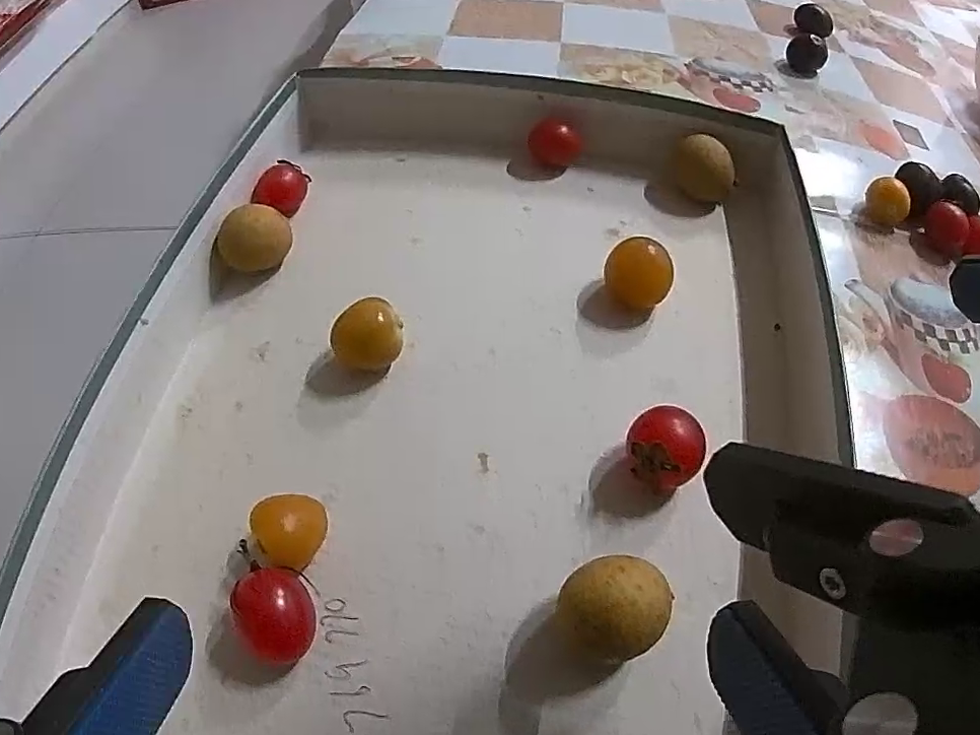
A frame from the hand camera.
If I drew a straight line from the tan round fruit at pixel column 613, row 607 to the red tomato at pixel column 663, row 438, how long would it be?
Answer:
5 cm
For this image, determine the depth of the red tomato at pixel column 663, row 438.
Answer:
15 cm
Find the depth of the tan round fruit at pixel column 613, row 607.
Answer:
13 cm
